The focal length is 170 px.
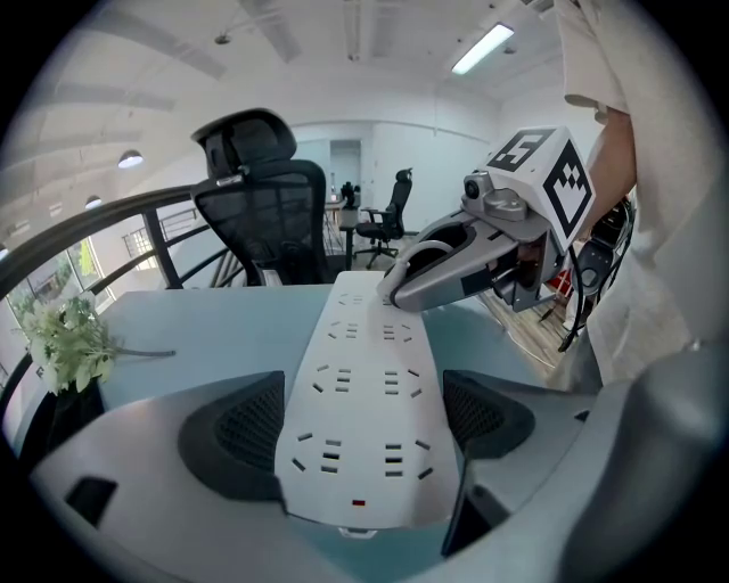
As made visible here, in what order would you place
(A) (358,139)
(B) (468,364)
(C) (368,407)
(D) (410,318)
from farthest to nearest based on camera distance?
(A) (358,139)
(B) (468,364)
(D) (410,318)
(C) (368,407)

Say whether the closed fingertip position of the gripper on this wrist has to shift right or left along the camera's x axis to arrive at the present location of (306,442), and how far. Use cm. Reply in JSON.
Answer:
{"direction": "left", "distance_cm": 3.5}

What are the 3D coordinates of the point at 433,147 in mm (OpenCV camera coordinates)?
(1269, -2697, 2603)

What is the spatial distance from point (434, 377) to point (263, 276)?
0.750 meters

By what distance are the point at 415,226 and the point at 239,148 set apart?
3501 millimetres

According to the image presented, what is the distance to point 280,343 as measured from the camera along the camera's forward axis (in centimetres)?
15.7

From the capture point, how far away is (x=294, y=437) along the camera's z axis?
6.1cm

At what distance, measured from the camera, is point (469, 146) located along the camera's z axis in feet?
8.293

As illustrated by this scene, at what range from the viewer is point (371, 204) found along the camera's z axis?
3.888 meters

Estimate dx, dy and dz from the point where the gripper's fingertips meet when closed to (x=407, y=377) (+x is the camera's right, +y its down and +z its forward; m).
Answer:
(0.015, -0.001, -0.018)

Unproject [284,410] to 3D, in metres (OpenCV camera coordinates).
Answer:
(-0.042, 0.063, 0.072)

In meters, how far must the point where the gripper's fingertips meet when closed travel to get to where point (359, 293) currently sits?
0.059

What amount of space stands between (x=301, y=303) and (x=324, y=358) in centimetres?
13.4

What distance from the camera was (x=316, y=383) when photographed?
87 mm

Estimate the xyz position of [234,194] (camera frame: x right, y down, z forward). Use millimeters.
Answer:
(-418, -297, 419)

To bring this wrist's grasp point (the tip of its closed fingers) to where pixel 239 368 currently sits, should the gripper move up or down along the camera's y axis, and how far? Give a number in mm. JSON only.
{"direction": "down", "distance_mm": 20}

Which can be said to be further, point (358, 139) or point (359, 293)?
point (358, 139)

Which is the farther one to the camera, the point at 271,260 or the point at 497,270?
the point at 271,260

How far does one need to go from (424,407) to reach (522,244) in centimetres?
11.8

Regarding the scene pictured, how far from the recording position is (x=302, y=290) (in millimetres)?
243

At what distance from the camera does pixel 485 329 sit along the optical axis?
0.563ft

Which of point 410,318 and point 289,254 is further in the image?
point 289,254

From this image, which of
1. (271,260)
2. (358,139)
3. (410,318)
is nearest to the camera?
(410,318)

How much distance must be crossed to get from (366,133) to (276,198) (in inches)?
183.37

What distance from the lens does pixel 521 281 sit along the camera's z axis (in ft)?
0.399

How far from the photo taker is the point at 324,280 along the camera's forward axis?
760 millimetres

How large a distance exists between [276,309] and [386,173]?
354.7 cm
